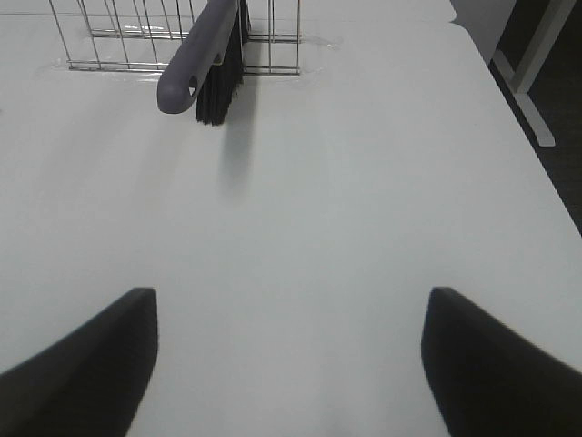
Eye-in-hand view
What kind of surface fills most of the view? A plain, smooth white surface.
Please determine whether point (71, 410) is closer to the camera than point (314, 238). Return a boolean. true
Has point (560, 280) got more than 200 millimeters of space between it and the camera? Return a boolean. true
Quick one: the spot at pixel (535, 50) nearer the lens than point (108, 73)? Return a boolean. false
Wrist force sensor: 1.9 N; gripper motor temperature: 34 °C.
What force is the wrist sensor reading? The wrist force sensor reads 1.9 N.
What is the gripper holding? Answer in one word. Nothing
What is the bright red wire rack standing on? The rack is dark, not red; it's on a white surface.
